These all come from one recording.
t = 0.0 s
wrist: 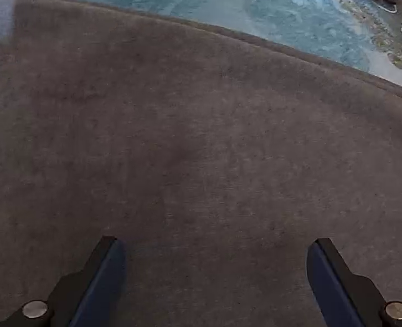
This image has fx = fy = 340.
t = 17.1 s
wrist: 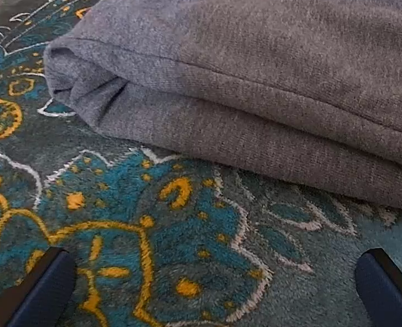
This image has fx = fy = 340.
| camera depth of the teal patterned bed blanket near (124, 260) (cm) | 11.0 |
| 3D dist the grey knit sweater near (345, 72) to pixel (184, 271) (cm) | 8.5 |
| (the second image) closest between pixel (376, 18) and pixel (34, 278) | pixel (34, 278) |
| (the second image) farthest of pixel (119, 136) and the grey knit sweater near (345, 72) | pixel (119, 136) |
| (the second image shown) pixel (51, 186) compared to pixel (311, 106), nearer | pixel (311, 106) |
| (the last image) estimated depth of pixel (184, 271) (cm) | 10.7 |
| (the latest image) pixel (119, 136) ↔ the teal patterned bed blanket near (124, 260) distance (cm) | 5.6 |
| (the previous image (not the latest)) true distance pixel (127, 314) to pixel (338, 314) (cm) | 7.1 |
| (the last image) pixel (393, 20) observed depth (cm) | 10.4 |
